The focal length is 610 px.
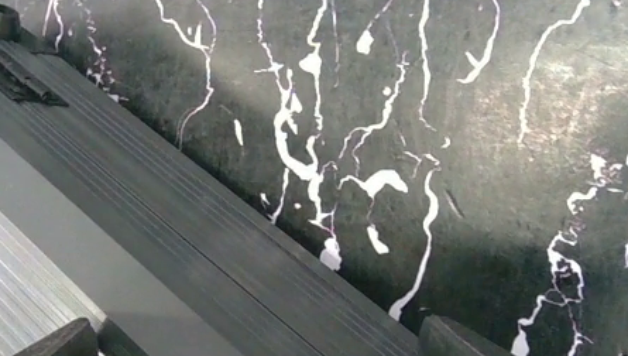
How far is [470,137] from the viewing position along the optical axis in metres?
0.204

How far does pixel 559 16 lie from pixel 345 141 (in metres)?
0.077

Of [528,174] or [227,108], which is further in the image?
[227,108]

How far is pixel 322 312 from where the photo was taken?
7.14 inches

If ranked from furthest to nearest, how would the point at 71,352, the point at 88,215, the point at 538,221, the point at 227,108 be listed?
1. the point at 227,108
2. the point at 538,221
3. the point at 88,215
4. the point at 71,352

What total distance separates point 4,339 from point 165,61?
13.3cm

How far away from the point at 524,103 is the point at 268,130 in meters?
0.091

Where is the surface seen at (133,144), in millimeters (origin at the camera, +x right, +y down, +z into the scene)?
(-66, -12, 222)

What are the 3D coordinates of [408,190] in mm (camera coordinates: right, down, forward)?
(32, 5, 213)

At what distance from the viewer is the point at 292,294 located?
182 mm

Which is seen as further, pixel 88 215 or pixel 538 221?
pixel 538 221

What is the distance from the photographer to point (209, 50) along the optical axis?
24.6cm

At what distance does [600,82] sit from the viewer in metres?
0.187

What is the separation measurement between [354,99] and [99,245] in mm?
106

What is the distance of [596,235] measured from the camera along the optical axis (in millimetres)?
188

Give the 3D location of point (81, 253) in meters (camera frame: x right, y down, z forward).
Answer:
(-0.060, 0.019, 0.153)

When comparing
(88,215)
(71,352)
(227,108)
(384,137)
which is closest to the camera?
(71,352)

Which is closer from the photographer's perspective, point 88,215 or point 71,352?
point 71,352

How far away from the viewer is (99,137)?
0.210 meters

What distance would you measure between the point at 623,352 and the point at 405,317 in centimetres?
6.8

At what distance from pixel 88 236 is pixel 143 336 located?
3.1 centimetres

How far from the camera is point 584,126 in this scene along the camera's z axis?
0.189 meters

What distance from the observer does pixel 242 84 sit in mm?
241
